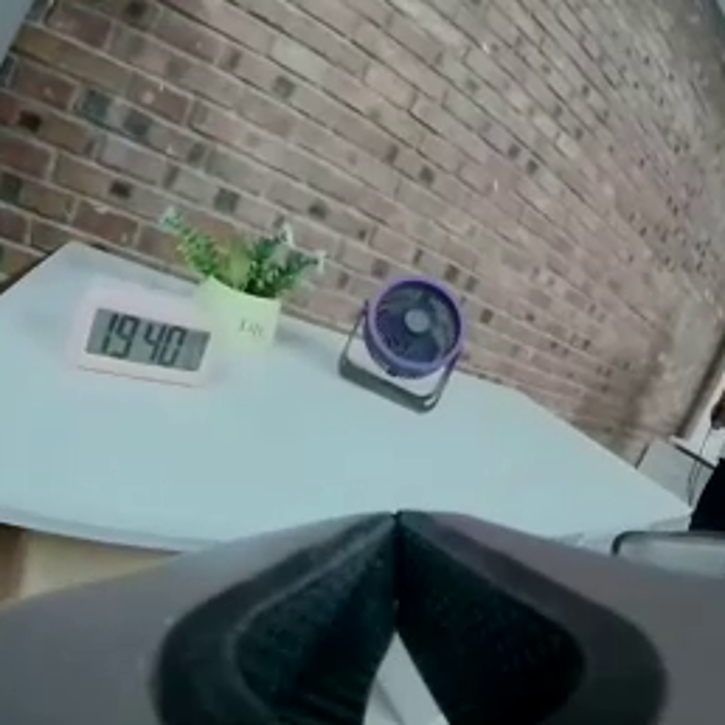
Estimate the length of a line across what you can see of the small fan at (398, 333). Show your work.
Real size ≈ 15.5 cm
Edge pixels: (361, 315), (457, 362)
Size in pixels = sqrt((457 - 361)^2 + (362 - 315)^2) = 107 px
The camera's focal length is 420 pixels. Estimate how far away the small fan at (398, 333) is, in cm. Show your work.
Depth = focal length * real size / size in pixels = 420 * 15.5 / 107 = 60.8 cm
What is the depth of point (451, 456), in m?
0.53
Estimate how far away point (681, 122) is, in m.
1.31
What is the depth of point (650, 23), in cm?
109.1
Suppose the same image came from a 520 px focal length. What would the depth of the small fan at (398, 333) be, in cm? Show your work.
Depth = focal length * real size / size in pixels = 520 * 15.5 / 107 = 75.3 cm
